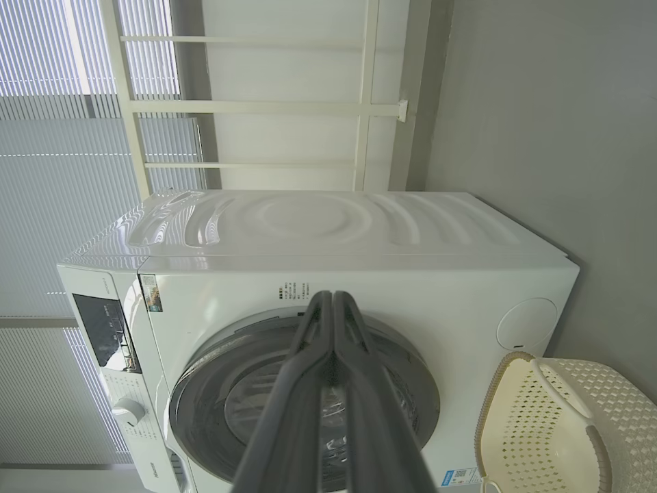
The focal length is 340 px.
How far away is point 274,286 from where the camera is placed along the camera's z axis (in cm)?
49.7

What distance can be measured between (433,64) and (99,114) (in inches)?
47.92

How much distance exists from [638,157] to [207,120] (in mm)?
1200

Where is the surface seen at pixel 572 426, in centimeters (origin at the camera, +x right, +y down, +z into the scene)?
(41.5, 30.6, 57.1)

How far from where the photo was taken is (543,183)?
0.647 m

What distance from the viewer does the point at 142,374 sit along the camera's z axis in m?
0.548

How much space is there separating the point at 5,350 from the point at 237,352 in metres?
1.934

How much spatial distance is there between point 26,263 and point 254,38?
4.542ft

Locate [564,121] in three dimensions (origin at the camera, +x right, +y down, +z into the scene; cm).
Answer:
(41.3, -21.9, 58.8)

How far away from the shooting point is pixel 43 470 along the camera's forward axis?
6.770 ft

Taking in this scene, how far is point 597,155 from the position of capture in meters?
0.518

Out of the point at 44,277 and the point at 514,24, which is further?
the point at 44,277

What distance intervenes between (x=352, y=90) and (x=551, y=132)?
769 millimetres

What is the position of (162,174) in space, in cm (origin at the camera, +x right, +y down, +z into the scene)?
(-63.2, -27.3, 126.7)

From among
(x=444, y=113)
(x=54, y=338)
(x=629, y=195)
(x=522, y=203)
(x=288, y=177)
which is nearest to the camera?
(x=629, y=195)

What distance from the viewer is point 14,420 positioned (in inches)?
72.58

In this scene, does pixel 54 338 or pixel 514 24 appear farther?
pixel 54 338

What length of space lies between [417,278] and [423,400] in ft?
0.777

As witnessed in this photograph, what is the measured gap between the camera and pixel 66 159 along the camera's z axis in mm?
1283

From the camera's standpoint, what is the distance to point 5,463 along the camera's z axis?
1.996 m

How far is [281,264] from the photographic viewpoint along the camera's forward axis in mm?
493

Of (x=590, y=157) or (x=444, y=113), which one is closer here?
(x=590, y=157)

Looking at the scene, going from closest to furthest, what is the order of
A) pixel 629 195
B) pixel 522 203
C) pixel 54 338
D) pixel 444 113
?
pixel 629 195, pixel 522 203, pixel 444 113, pixel 54 338
